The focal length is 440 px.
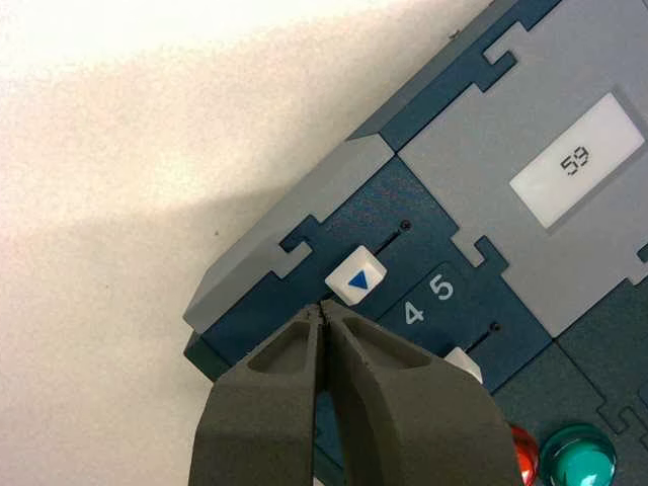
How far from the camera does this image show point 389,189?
0.532 feet

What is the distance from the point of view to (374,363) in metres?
0.091

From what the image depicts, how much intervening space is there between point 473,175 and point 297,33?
0.128 m

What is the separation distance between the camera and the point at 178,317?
0.816 feet

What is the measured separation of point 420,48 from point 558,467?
0.687ft

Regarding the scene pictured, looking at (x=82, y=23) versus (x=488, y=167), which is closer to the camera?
(x=488, y=167)

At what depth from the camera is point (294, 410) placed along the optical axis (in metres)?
0.074

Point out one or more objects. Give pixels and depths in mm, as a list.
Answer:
- top slider (356, 279): 151 mm

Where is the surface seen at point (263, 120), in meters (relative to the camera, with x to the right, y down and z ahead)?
(-0.033, -0.066, 0.236)

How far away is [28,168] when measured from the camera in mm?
224

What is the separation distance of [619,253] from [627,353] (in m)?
0.043

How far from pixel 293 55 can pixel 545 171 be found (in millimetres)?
138

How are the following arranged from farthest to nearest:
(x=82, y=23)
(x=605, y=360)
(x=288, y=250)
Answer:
(x=82, y=23), (x=605, y=360), (x=288, y=250)

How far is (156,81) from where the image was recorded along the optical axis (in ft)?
0.739

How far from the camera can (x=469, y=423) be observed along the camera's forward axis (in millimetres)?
72

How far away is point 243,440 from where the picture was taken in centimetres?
6.9

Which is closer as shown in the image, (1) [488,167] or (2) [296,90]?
(1) [488,167]

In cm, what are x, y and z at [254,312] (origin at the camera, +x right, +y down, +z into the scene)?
(-2.6, 2.6, 16.3)
